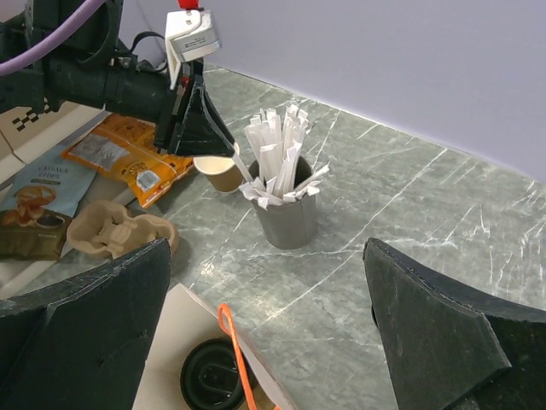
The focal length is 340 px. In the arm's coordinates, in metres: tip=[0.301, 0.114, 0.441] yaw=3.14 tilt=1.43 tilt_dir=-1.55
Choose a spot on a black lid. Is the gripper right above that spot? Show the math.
Black lid: at (211, 386)
Going straight down, the gripper lands at: (316, 362)
Gap right in the image ≈ -0.123 m
Gap up in the image ≈ -0.040 m
Image right, in the arm's axes = (cos(yaw), sin(yaw)) = (cos(3.14), sin(3.14)) = (-1.000, 0.002)
Image up, in the arm's axes = (-sin(yaw), cos(yaw)) = (-0.002, -1.000)
Move = gap right * image right + gap up * image up = -0.123 * (-1.000, 0.002) + (-0.040) * (-0.002, -1.000) = (0.123, 0.040) m
Goal = tip + move = (0.301, 0.114) + (0.123, 0.040) = (0.424, 0.154) m
Length of the move = sqrt(0.123^2 + 0.040^2) = 0.129 m
Lined up (within 0.02 m)? 0.129 >= 0.02, so no
